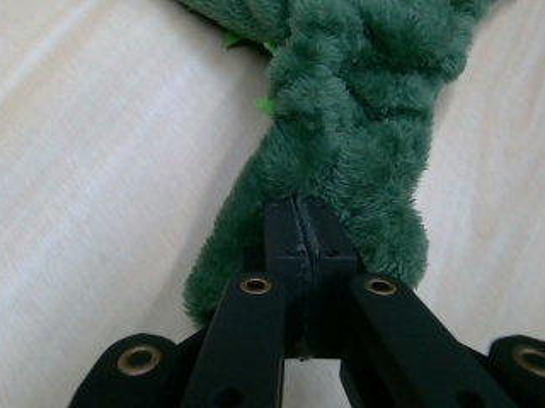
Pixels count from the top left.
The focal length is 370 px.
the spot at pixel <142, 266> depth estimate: 11 cm.
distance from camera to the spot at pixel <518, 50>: 16 cm.
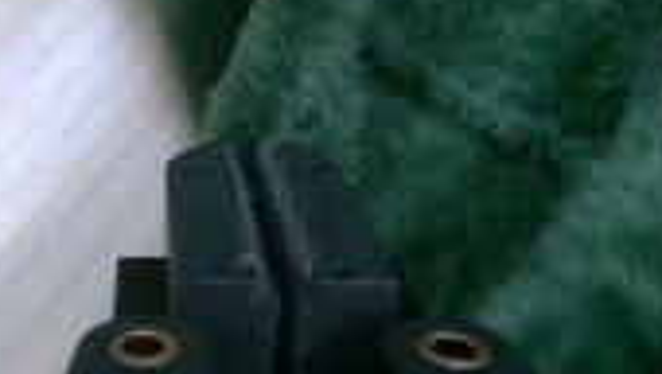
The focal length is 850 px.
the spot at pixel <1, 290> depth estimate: 12 cm.
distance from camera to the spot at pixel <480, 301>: 11 cm.
